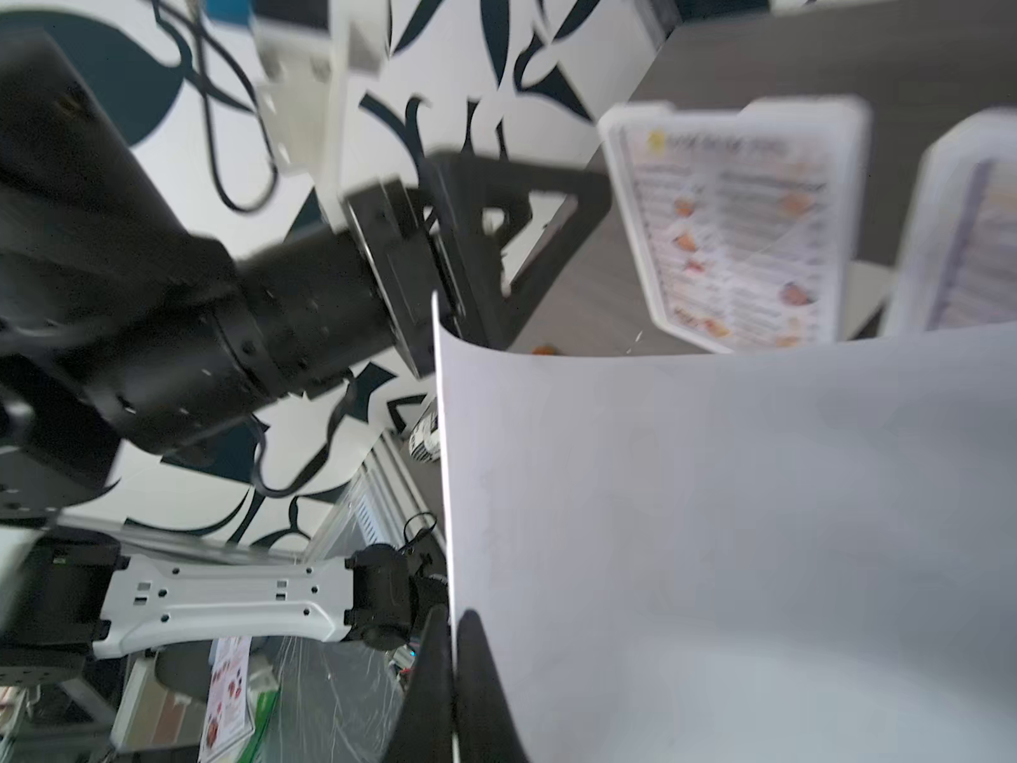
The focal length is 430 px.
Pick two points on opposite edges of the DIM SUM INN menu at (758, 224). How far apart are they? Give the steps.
Physical size: about 16.2 cm
Edge pixels: (628, 230), (857, 221)
Size in pixels = sqrt((857 - 628)^2 + (230 - 221)^2) = 229 px
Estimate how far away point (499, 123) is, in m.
0.607
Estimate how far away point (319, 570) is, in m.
0.424
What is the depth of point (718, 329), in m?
0.369
